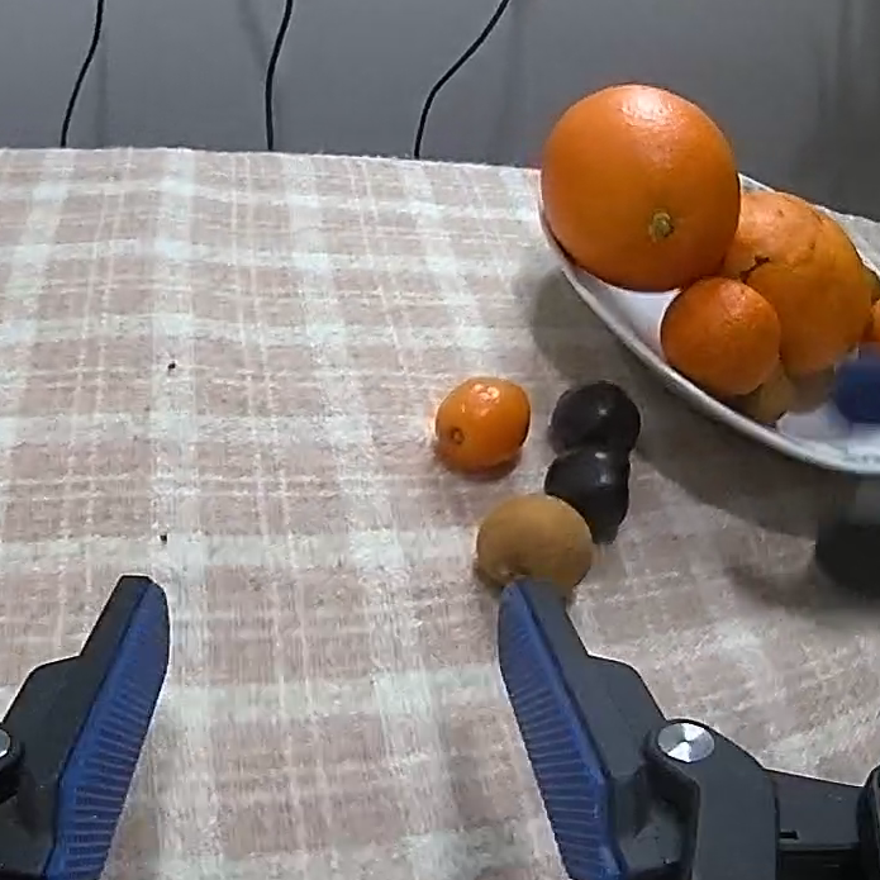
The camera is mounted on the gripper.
If you covered the right half of this photo with your hand, would most of the floral plate at pixel (603, 308) still be visible? Return JSON. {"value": "no"}
If the hand sits mid-frame, which side of it, right or left, has more room to spare because of the floral plate at pixel (603, 308)? Return JSON. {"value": "left"}
